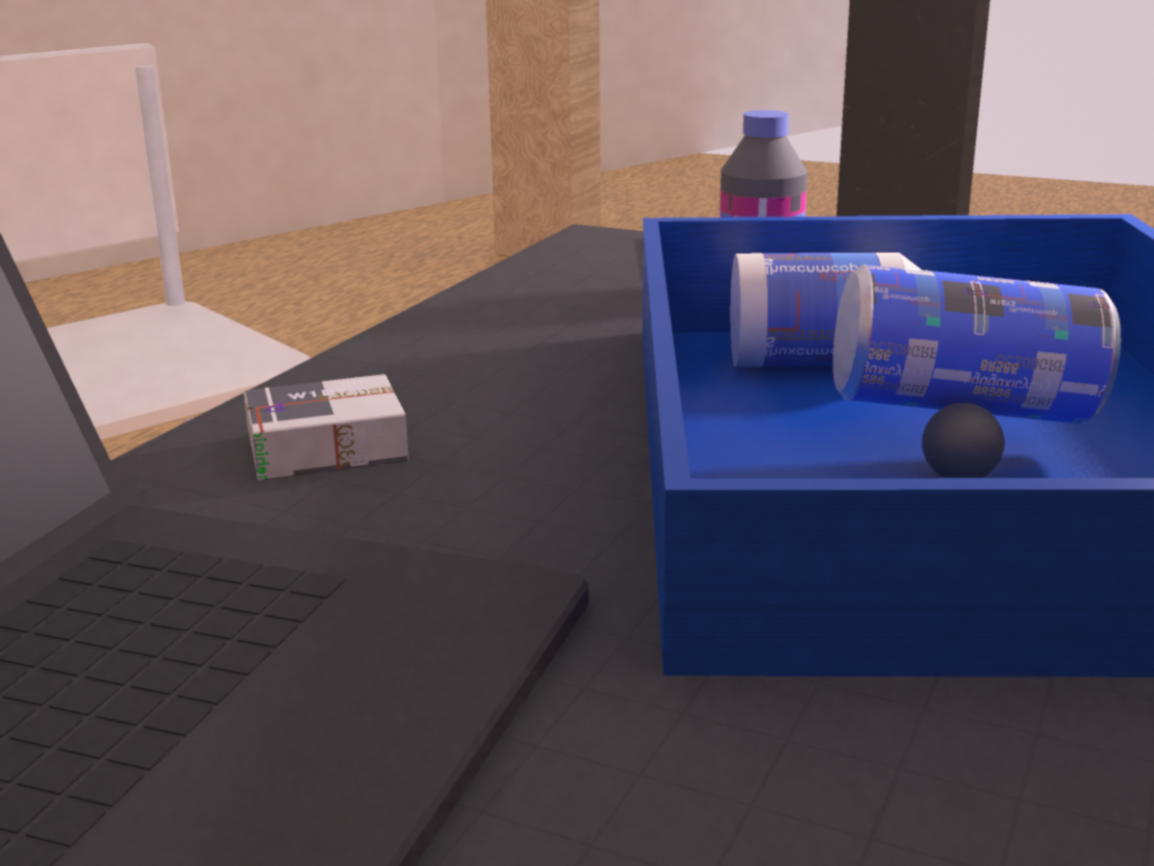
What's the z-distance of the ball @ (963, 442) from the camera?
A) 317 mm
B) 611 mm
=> B) 611 mm
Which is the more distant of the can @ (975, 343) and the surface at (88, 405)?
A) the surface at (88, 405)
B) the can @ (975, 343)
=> A) the surface at (88, 405)
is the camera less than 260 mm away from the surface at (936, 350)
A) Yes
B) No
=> B) No
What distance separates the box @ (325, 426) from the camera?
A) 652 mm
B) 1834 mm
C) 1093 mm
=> A) 652 mm
